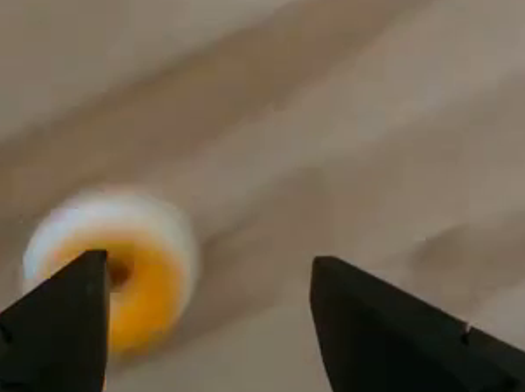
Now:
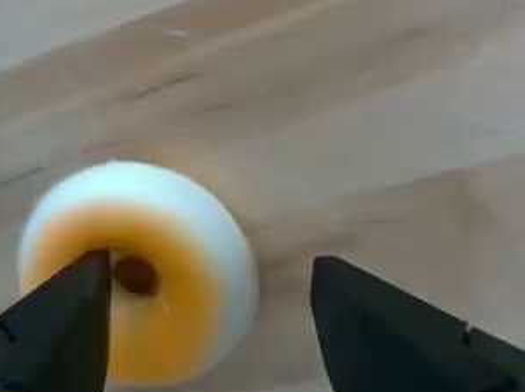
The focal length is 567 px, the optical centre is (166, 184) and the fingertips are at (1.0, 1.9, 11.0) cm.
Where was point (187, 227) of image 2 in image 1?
[159, 234]
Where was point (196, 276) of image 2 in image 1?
[160, 264]
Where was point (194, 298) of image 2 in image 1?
[159, 281]
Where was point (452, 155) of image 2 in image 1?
[304, 157]
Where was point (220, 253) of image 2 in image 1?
[177, 244]
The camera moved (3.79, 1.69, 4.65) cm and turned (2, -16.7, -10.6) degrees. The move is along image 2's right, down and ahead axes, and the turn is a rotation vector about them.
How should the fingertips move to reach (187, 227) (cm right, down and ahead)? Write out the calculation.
Same point in image 1: (159, 234)
Lens distortion: small
Corrected for the turn = (159, 234) rotated by (-2, 16.7, 10.6) degrees = (316, 270)
Disparity in x = 316 - 187 = 129 px
Pixels from centre = 316 - 166 = 150 px
Depth = (focal length * move right - pixels from centre * move ahead) / disparity = (567 * 3.79 - 150 * 4.65) / 129 = (2148.93 - 697.5) / 129 = 1451.43 / 129 = 11.3 cm
Right of the camera = (x - centre x) * depth / focal length = (187 - 166) * 11.3 / 567 = 0.4 cm
Down from the camera = (y - centre y) * depth / focal length = (227 - 184) * 11.3 / 567 = 0.9 cm
From the fingertips = (right, down, depth) - fingertips = (0.4, 0.9, 11.3) - (1.0, 1.9, 11.0) = (-0.6, -1.0, 0.3) cm
Would closing now pinch that exact spot? maybe
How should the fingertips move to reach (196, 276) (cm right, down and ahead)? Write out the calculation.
Same point in image 1: (160, 264)
Lens distortion: small
Corrected for the turn = (160, 264) rotated by (-2, 16.7, 10.6) degrees = (312, 301)
Disparity in x = 312 - 196 = 116 px
Pixels from centre = 312 - 166 = 146 px
Depth = (focal length * move right - pixels from centre * move ahead) / disparity = (567 * 3.79 - 146 * 4.65) / 116 = (2148.93 - 678.9) / 116 = 1470.03 / 116 = 12.7 cm
Right of the camera = (x - centre x) * depth / focal length = (196 - 166) * 12.7 / 567 = 0.7 cm
Down from the camera = (y - centre y) * depth / focal length = (276 - 184) * 12.7 / 567 = 2.1 cm
From the fingertips = (right, down, depth) - fingertips = (0.7, 2.1, 12.7) - (1.0, 1.9, 11.0) = (-0.3, 0.2, 1.7) cm
Would closing now pinch that exact spot? no
